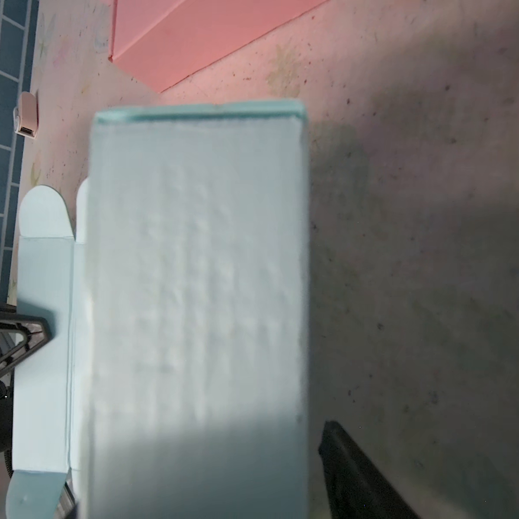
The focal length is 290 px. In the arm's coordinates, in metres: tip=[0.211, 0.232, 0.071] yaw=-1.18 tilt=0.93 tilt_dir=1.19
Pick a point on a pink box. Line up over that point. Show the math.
Pink box: at (172, 36)
Where the gripper would land: (317, 399)
Gap right in the picture ~ -0.068 m
Gap up in the picture ~ 0.196 m
Picture right, in the arm's axes = (cos(yaw), sin(yaw)) = (cos(-1.18), sin(-1.18)) = (0.381, -0.925)
Picture up, in the arm's axes = (-sin(yaw), cos(yaw)) = (0.925, 0.381)
Move = gap right * picture right + gap up * picture up = -0.068 * (0.381, -0.925) + 0.196 * (0.925, 0.381) = (0.155, 0.138) m
Goal = tip + move = (0.211, 0.232) + (0.155, 0.138) = (0.366, 0.370) m
Length of the move = sqrt(0.155**2 + 0.138**2) = 0.208 m
Lined up before the move (within 0.02 m)? 0.208 >= 0.02, so no
